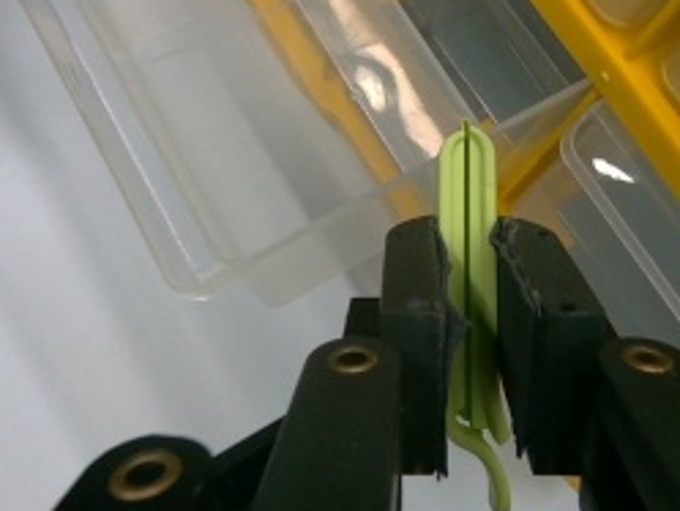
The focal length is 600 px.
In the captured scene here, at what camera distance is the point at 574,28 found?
0.131 m

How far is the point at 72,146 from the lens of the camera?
0.346 metres

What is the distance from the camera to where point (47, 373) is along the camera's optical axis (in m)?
0.316

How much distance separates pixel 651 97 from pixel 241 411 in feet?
0.824

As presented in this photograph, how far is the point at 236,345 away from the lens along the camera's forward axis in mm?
321

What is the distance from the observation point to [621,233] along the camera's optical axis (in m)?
0.142

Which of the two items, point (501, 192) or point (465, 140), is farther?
point (501, 192)

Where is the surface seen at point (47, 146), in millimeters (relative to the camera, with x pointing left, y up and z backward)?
(158, 61, -346)

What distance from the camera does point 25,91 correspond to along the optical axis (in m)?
0.353

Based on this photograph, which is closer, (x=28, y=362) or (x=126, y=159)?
(x=126, y=159)

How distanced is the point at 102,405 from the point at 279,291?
171 mm

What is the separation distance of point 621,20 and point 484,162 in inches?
2.62

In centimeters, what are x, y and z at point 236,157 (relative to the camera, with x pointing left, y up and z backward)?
(5.8, 5.7, -34.7)

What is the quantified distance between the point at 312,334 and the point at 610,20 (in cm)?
23.3

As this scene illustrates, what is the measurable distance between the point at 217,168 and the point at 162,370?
113mm

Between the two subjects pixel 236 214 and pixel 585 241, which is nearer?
pixel 585 241

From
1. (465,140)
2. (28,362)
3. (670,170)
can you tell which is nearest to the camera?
(465,140)

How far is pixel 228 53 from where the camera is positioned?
14.33 inches

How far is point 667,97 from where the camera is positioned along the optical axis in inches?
4.77

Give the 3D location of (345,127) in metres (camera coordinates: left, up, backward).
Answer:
(-0.004, 0.072, -0.333)

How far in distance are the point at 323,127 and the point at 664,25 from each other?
0.253 meters

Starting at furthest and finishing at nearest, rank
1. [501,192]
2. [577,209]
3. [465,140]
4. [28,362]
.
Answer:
[28,362], [501,192], [577,209], [465,140]

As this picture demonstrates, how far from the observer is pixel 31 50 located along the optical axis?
1.181 feet
